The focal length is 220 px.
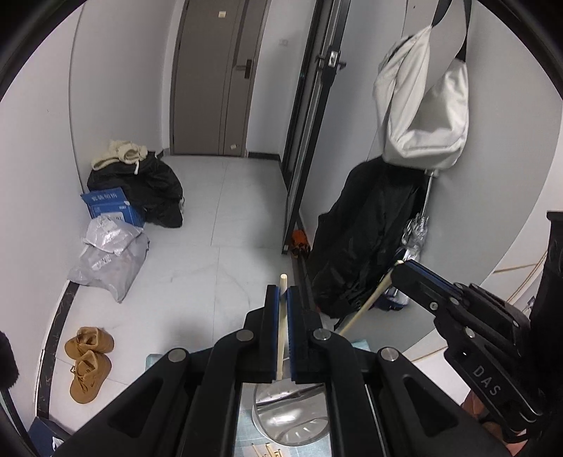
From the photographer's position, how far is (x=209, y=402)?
45 mm

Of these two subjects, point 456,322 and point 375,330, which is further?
point 375,330

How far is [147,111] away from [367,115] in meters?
1.807

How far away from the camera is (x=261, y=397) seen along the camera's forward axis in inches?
7.56

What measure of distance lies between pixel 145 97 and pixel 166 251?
1.393 metres

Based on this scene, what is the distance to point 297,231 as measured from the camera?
4.055ft

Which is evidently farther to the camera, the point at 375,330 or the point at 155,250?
the point at 155,250

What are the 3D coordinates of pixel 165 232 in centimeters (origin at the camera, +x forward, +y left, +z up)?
(116.7, 68.9, 4.7)

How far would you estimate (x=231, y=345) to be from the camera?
71mm

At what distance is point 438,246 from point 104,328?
46.41 inches

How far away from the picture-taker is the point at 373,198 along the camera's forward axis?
39.5 centimetres

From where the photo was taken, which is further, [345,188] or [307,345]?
[345,188]

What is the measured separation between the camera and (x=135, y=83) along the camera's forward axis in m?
1.031

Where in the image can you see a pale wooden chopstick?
(282, 326)

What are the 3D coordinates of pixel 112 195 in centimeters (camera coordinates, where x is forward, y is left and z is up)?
(83.1, 84.6, 22.1)

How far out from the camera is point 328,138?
0.933m

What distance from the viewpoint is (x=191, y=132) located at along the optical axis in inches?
78.24

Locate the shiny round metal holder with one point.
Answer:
(291, 422)

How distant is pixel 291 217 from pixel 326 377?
38.78 inches
